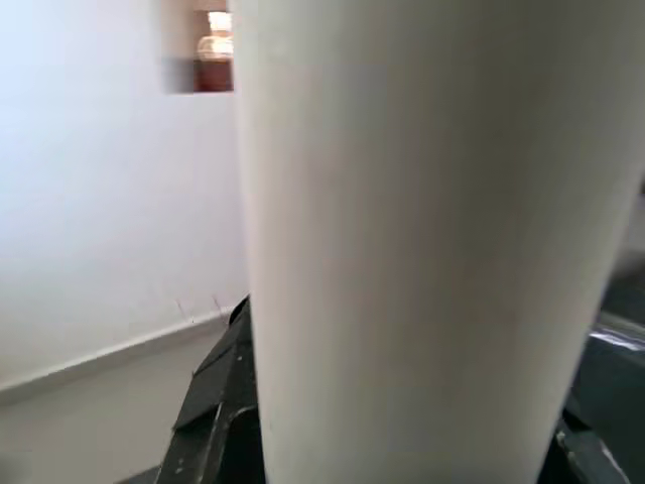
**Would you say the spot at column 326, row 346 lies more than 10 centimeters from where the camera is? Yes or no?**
No.

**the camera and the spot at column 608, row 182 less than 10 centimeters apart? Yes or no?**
Yes.

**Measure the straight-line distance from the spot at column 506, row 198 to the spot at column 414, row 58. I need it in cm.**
Around 1.7 centimeters.

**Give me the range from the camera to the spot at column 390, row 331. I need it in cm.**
Somewhere near 4.9 centimeters.

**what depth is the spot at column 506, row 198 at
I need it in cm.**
Roughly 4.3 centimeters from the viewpoint.

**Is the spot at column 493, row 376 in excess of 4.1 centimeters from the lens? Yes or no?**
Yes.

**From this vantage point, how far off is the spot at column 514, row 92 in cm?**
Estimated at 3.9 centimeters.

